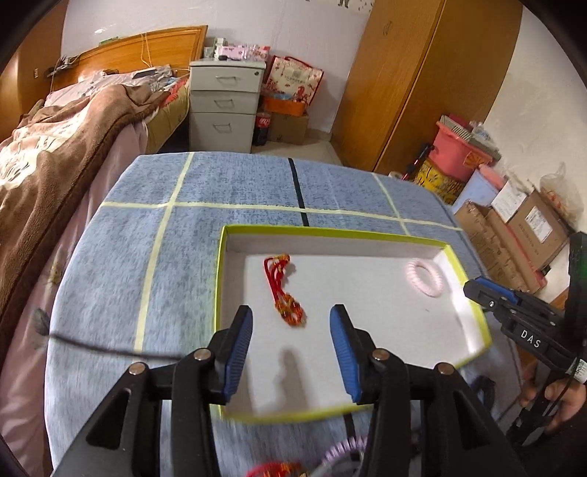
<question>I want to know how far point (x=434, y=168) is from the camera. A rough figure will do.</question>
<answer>905 millimeters.</answer>
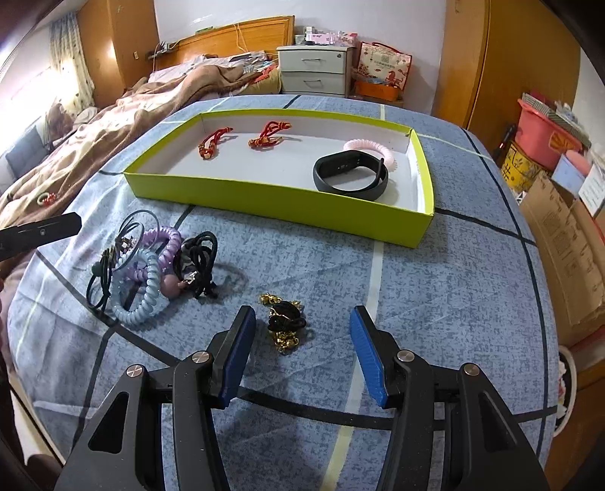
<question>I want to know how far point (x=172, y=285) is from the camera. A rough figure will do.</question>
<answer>127 millimeters.</answer>
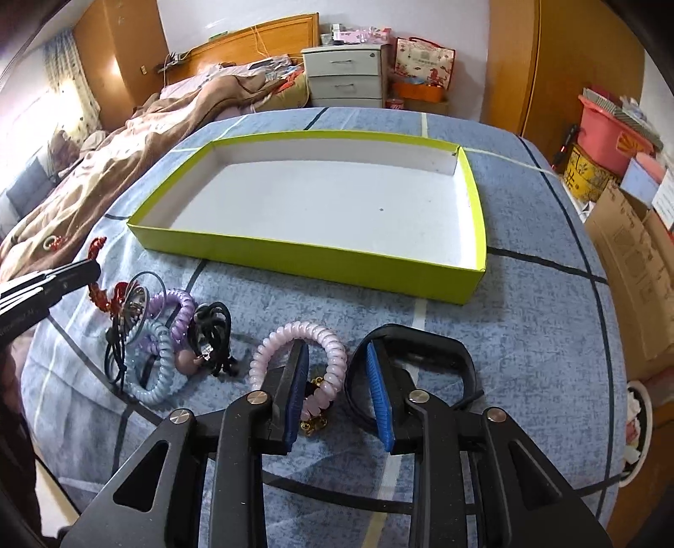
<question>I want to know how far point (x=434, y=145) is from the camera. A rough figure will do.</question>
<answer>199 millimeters.</answer>
